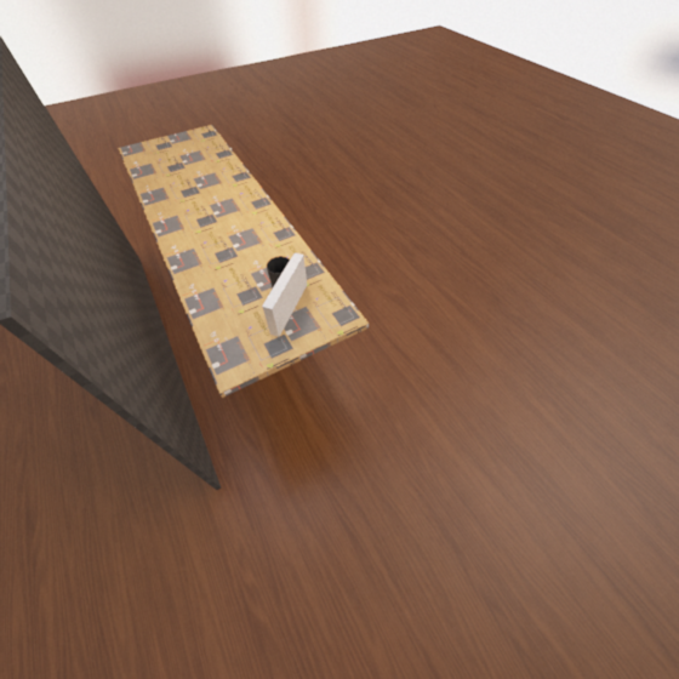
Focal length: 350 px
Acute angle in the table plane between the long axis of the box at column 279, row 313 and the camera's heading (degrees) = 20
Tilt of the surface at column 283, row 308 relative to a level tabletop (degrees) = 90
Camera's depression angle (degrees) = 55
